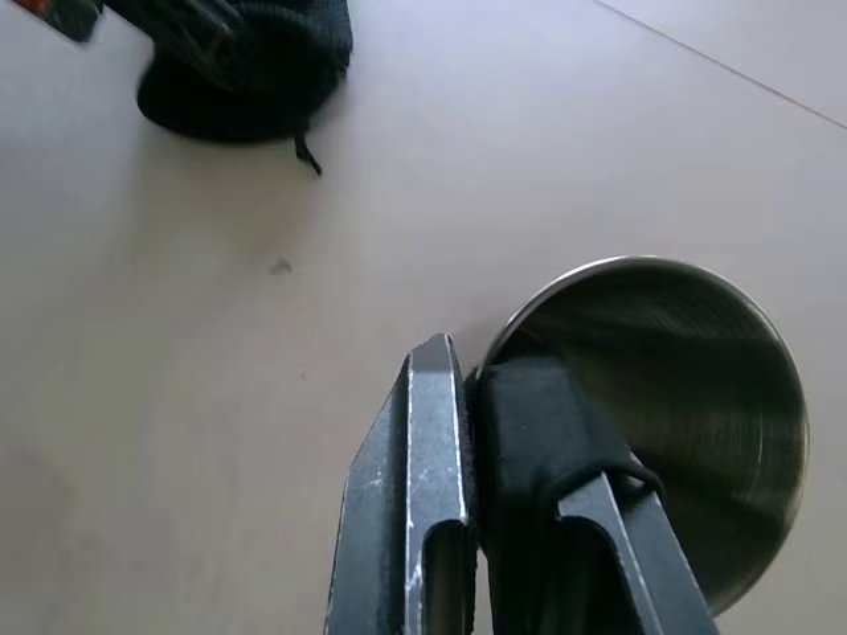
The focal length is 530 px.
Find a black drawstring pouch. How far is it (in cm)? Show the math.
Pixel: (293, 60)
Edges: (156, 42), (335, 88)
Size in the image = sqrt((335 - 156)^2 + (88 - 42)^2) = 185 px
Actual size: about 7.7 cm
Distance from the camera = focal length * actual size / size in the image = 530 * 7.7 / 185 = 22.1 cm
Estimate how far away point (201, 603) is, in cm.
16.5
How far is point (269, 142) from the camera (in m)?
0.234
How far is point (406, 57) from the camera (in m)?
0.250
